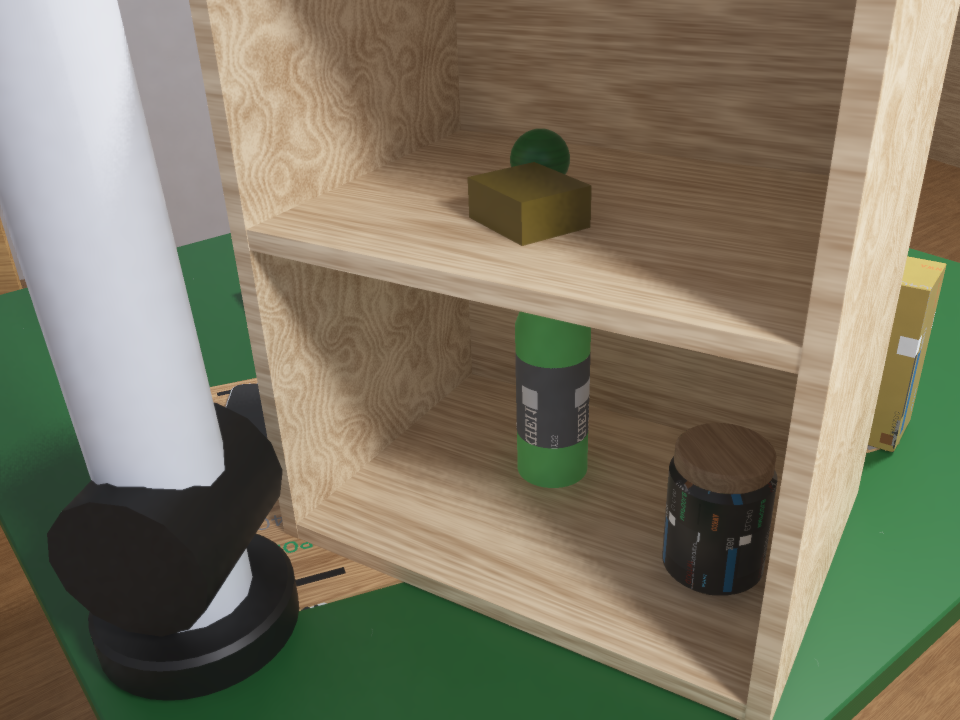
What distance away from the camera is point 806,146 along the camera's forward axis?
659 mm

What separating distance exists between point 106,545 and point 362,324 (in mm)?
274

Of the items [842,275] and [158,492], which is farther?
[158,492]

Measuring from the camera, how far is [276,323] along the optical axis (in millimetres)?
652

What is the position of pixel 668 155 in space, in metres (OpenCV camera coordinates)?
(0.149, -0.162, 0.716)

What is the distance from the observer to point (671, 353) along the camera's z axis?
31.28 inches

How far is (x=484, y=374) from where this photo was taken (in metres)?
0.919

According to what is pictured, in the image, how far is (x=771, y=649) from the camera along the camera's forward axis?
52.8 cm

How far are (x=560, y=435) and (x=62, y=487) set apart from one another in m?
0.448

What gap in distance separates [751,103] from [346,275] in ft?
1.084

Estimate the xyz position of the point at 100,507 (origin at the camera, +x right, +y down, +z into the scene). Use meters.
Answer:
(-0.223, 0.087, 0.532)

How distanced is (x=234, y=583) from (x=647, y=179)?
40.9cm

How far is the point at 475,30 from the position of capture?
2.480ft

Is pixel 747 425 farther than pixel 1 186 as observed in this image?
Yes

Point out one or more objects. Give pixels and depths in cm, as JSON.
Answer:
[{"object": "block", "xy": [529, 203], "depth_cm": 55.2}, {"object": "jar", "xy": [719, 508], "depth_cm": 59.7}]

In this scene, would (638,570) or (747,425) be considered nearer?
(638,570)

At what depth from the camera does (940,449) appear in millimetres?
814

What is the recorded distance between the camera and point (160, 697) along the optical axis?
590mm
